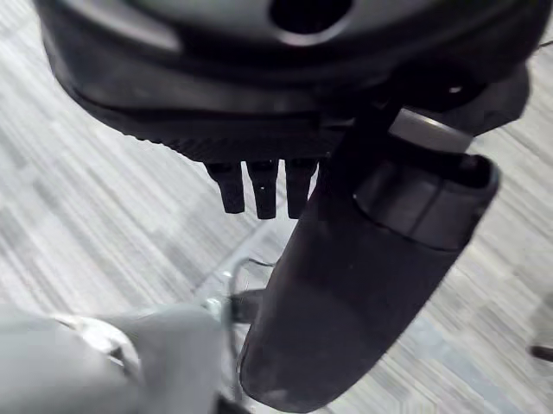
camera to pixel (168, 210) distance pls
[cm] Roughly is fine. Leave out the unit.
67
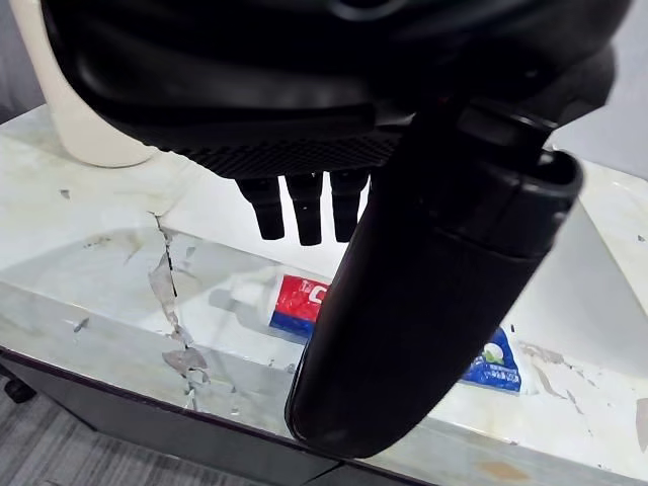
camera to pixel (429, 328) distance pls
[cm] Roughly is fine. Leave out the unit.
6
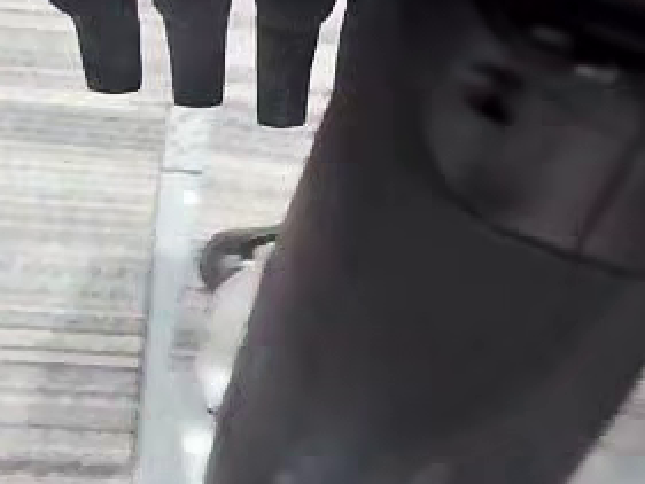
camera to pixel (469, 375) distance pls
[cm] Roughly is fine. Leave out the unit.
8
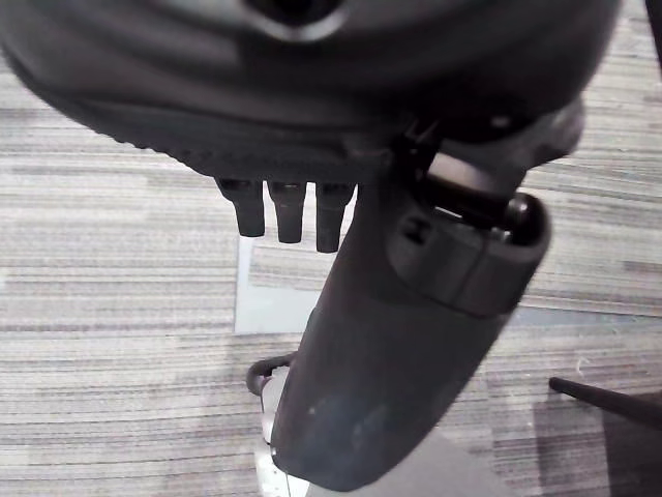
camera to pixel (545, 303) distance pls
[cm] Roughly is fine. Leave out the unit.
69
